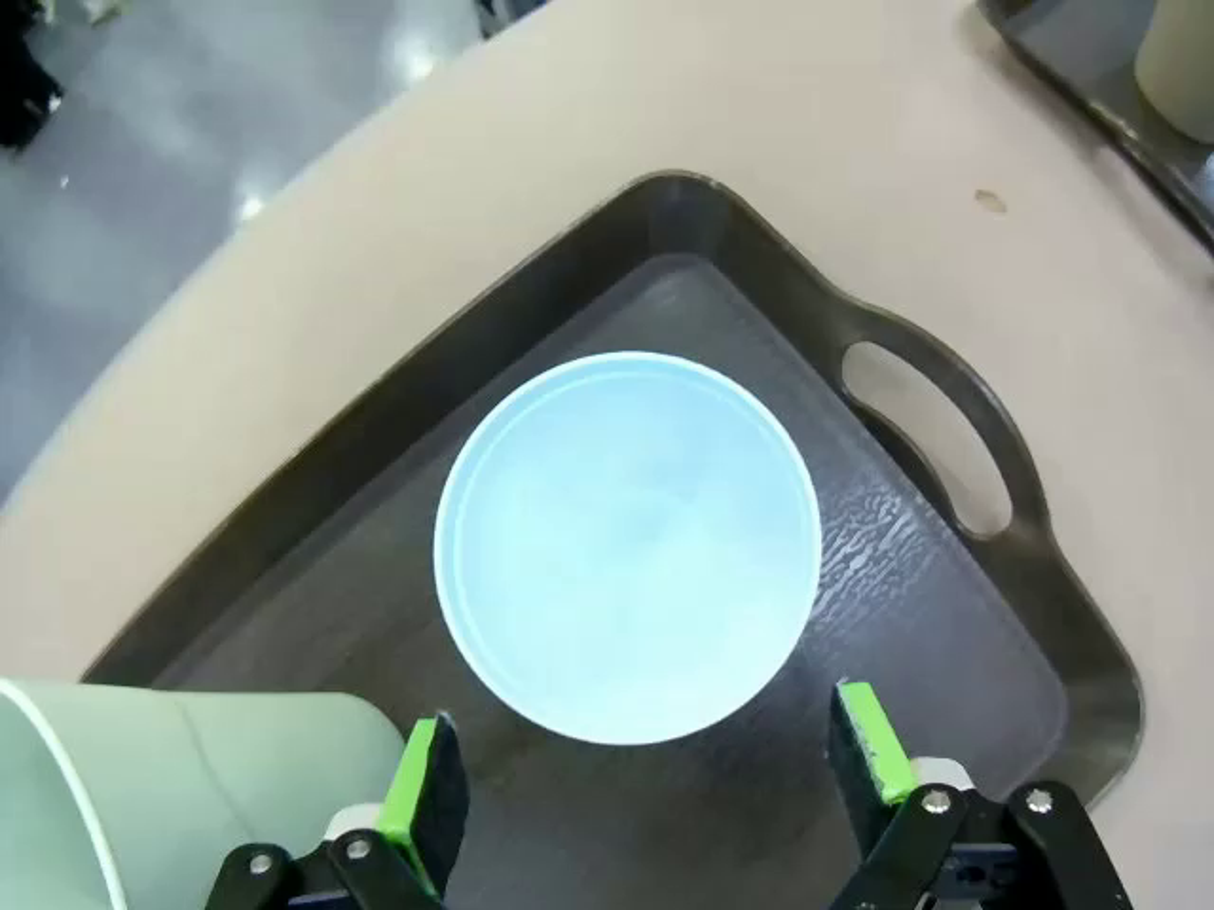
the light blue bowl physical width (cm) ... 11
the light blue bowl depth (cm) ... 19
